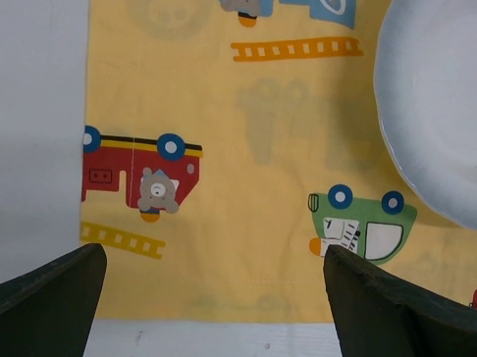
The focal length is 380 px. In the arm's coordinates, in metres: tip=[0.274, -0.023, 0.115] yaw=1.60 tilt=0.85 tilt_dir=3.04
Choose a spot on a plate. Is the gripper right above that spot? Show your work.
Plate: at (456, 81)
Spot straight below the gripper: (194, 226)
Offset right in the picture ≈ 0.187 m
Offset up in the picture ≈ 0.101 m
Picture right, in the arm's axes = (cos(yaw), sin(yaw)) = (cos(1.60), sin(1.60)) = (-0.029, 1.000)
Picture up, in the arm's axes = (-sin(yaw), cos(yaw)) = (-1.000, -0.029)
Move = offset right × picture right + offset up × picture up = 0.187 × (-0.029, 1.000) + 0.101 × (-1.000, -0.029) = (-0.106, 0.184) m
Goal = tip + move = (0.274, -0.023) + (-0.106, 0.184) = (0.168, 0.161) m
Distance to move = √((-0.106)² + 0.184²) = 0.212 m
Lined up (within 0.02 m)? 0.212 ≥ 0.02, so no
